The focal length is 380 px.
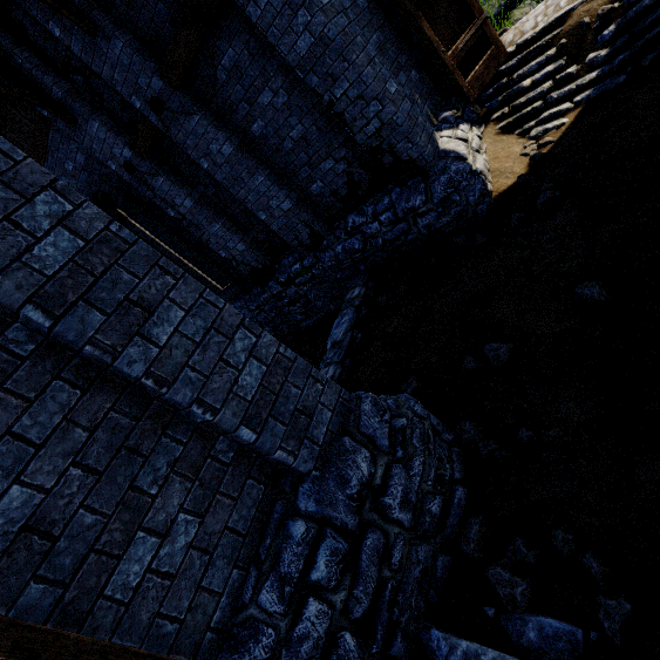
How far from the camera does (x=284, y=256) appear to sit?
30.9 feet

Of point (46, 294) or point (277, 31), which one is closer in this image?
point (46, 294)

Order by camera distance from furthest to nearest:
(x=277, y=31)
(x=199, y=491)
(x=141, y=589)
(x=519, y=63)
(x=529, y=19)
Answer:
(x=529, y=19), (x=519, y=63), (x=277, y=31), (x=199, y=491), (x=141, y=589)

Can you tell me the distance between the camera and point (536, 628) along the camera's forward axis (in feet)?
8.25

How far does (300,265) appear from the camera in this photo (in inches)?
352

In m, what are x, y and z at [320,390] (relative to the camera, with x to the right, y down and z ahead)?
(-0.08, 0.54, 3.34)

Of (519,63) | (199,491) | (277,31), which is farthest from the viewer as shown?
(519,63)

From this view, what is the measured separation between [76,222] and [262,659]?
3.05m

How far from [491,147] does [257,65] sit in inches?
172

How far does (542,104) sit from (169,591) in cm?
852

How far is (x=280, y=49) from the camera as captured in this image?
18.1 feet

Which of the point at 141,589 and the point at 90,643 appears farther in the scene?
the point at 141,589

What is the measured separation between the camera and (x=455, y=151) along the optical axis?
618 cm

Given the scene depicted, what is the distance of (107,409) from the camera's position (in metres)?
2.57

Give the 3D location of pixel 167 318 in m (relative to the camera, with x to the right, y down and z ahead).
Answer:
(-1.13, -0.08, 2.67)

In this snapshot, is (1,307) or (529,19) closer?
(1,307)

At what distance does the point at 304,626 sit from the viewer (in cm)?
256

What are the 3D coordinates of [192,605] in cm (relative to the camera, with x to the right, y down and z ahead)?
(-90, 183, 258)

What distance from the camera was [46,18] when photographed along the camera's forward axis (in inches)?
251

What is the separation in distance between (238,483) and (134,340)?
1.34m

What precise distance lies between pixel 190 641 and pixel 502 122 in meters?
8.72

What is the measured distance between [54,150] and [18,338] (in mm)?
9415

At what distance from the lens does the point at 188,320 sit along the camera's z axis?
2.76 meters
